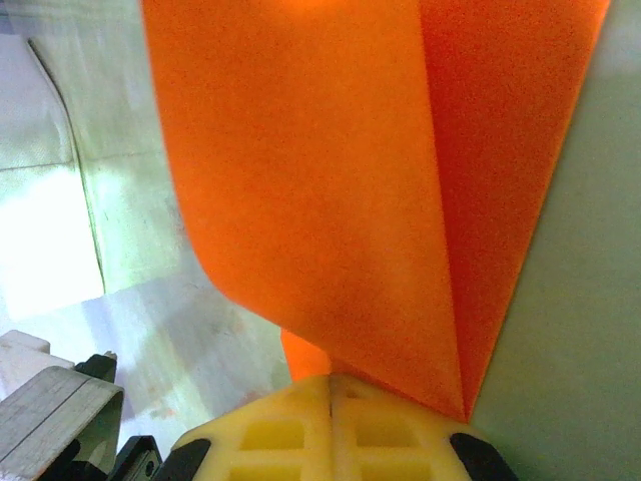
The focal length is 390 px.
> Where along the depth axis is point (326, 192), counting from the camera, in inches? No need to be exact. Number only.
3
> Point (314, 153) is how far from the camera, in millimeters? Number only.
75
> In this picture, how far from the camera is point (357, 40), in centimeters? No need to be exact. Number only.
6
